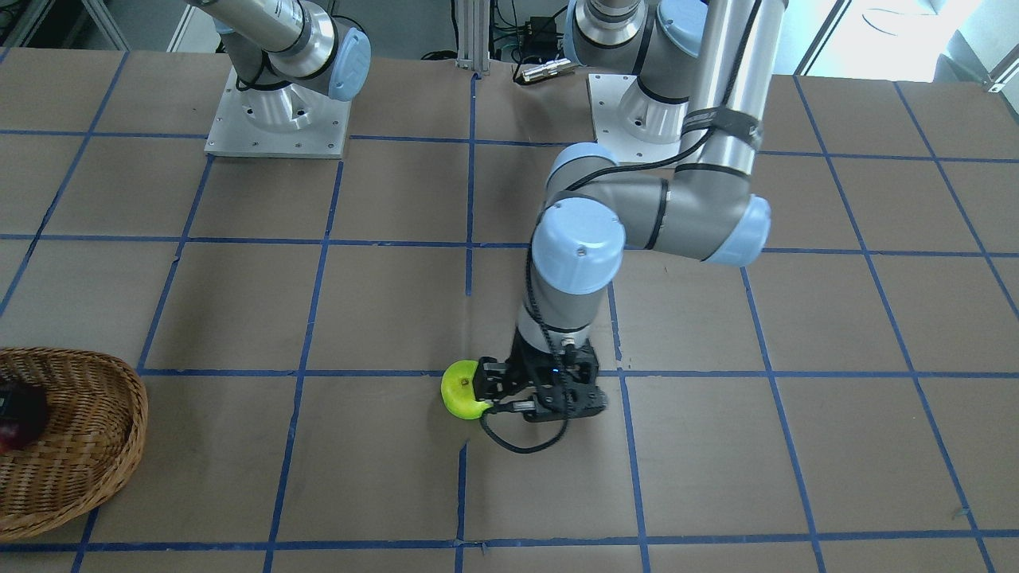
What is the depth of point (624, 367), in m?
0.87
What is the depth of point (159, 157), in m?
1.04
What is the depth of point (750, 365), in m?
0.88
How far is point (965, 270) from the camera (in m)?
0.99
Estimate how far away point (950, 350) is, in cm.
90.9
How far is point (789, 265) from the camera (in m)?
0.98
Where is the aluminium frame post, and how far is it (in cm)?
(473, 16), 108.8 cm
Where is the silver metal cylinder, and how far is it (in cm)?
(549, 68), 117.8 cm
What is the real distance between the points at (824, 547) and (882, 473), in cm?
15.1
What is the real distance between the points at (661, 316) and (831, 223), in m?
0.41
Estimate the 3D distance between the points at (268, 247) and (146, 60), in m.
0.57
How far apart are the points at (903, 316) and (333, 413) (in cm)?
94.4
